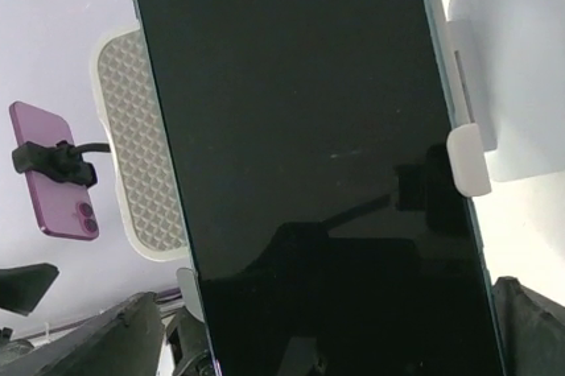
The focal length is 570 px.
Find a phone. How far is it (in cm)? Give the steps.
Pixel: (280, 0)
Endpoints: (180, 193), (446, 136)
Size in pixels = √((446 − 180)² + (193 − 136)²) = 272 px
Real size ≈ 6.6 cm
Distance from the camera = focal length × real size ÷ size in pixels = 570 × 6.6 ÷ 272 = 13.8 cm
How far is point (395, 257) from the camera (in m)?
0.136
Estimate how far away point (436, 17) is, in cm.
13.2
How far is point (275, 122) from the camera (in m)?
0.138
